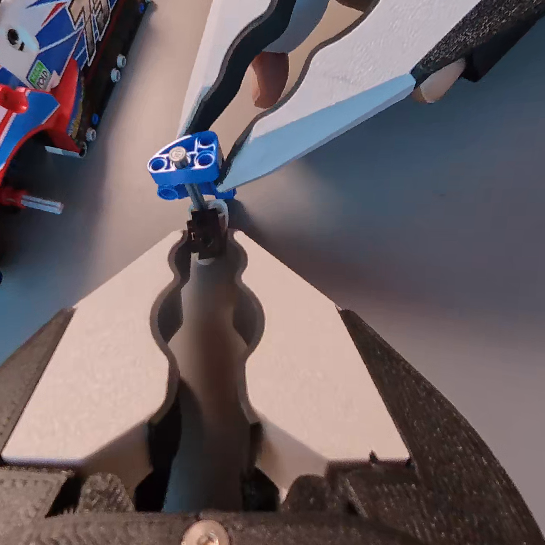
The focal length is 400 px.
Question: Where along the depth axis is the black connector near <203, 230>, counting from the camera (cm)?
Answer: ~13.9 centimeters

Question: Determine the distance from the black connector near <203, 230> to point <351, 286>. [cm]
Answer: ~6.1 centimeters

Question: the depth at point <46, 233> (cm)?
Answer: ~15.5 centimeters

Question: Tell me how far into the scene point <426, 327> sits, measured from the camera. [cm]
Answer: ~15.8 centimeters

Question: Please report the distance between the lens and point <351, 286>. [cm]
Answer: ~16.0 centimeters

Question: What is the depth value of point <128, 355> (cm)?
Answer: ~7.9 centimeters

